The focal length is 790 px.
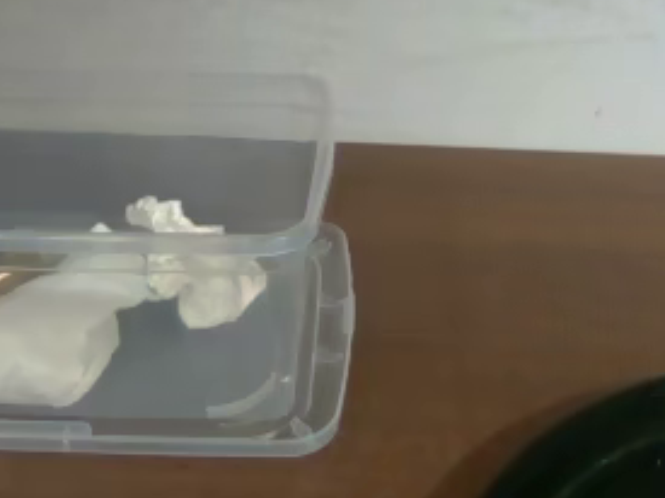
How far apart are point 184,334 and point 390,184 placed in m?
0.270

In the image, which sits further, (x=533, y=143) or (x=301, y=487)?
(x=533, y=143)

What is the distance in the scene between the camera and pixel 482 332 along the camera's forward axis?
41.1 centimetres

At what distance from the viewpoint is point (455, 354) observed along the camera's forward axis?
0.395 m

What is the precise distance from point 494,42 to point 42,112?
0.317 metres

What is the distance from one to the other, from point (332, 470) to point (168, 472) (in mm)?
68

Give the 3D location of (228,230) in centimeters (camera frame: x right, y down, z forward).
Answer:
(-6.3, -1.1, 48.0)

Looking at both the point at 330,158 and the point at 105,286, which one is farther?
the point at 330,158

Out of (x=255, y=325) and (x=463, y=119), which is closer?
(x=255, y=325)

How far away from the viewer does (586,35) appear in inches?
22.25

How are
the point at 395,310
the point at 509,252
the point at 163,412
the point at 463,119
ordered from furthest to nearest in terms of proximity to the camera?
the point at 463,119 > the point at 509,252 > the point at 395,310 > the point at 163,412

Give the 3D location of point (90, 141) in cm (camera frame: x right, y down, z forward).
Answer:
(-14.2, -6.3, 46.4)

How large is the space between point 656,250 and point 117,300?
0.335 metres

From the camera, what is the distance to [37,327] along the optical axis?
1.063 ft

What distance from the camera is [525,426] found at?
1.150ft

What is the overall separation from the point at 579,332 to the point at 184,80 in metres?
0.355

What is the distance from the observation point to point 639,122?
59.5cm

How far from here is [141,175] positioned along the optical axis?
1.539 feet

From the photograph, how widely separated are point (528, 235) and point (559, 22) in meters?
0.172

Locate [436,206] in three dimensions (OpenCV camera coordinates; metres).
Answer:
(0.070, -0.028, 0.529)

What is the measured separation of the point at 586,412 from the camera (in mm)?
344

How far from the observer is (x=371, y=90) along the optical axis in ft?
1.959

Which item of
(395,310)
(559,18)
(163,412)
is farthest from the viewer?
(559,18)
